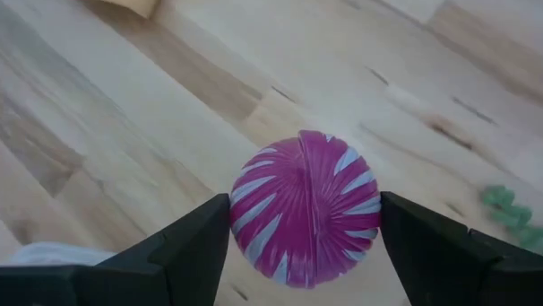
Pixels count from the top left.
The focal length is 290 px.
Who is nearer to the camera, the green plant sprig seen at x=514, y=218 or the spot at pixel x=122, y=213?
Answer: the green plant sprig seen at x=514, y=218
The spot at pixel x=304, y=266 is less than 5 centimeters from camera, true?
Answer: no
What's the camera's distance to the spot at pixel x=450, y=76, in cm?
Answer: 18.2 centimeters
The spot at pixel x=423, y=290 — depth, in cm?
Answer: 7.7 centimeters
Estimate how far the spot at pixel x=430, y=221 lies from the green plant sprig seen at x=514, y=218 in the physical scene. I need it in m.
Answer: 0.123 meters
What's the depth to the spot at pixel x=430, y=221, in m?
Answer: 0.078 meters
